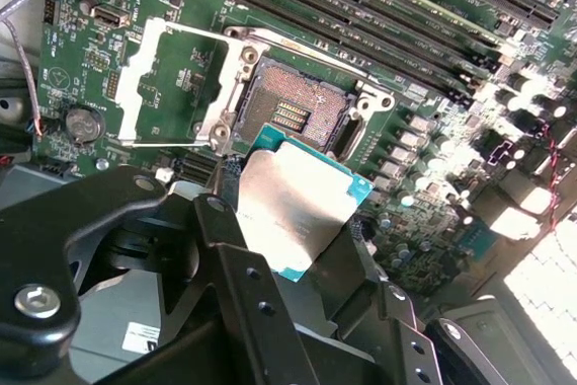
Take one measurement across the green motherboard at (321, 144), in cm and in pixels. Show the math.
True span: about 31.0 cm
Endpoints: (34, 144), (547, 144)
Span in the image = 547 - 34 = 513 px
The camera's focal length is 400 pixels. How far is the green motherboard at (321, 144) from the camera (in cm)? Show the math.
Depth = focal length * true span / span in the image = 400 * 31.0 / 513 = 24.2 cm
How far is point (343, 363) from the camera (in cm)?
8.4
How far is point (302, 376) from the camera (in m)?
0.067
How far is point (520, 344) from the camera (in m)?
0.222
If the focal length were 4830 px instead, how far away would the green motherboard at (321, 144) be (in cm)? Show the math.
Depth = focal length * true span / span in the image = 4830 * 31.0 / 513 = 291.9 cm
